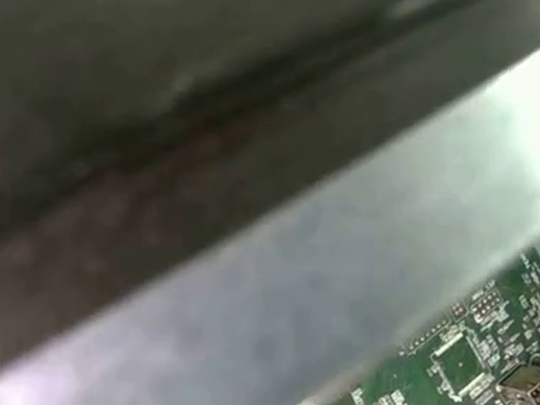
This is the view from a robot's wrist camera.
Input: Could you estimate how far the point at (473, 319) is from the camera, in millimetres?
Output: roughly 199 millimetres
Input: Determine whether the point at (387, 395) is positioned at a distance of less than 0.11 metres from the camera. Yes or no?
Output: no
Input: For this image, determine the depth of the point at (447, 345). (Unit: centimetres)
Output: roughly 19.4 centimetres
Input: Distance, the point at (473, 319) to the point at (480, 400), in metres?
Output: roughly 0.026 metres
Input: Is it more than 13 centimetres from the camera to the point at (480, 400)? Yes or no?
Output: yes
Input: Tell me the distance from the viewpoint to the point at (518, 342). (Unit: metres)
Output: roughly 0.204 metres
